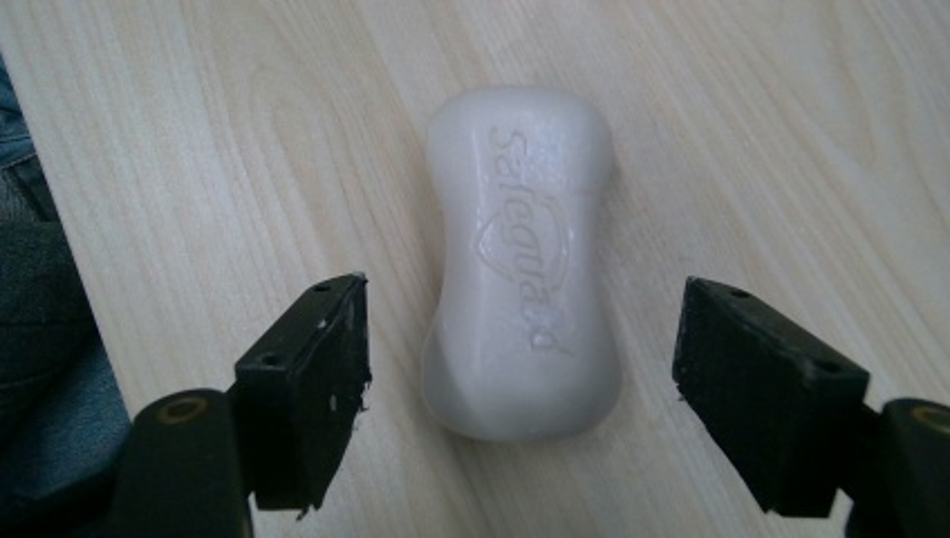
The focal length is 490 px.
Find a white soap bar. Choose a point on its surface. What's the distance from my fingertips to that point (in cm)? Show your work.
Where the fingertips would meet: at (512, 297), depth ~ 11.2 cm
White soap bar: at (523, 375), depth ~ 11.3 cm
Ahead = object depth - fingertip depth = 11.3 - 11.2 = 0.1 cm
Right of the fingertips ~ 0.3 cm
Down from the fingertips ~ 1.8 cm
Distance = sqrt(ahead**2 + right**2 + down**2) = sqrt(0.1**2 + 0.3**2 + 1.8**2) = 1.8 cm
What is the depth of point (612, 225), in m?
0.153
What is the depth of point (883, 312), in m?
0.154
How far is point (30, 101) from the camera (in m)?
0.148
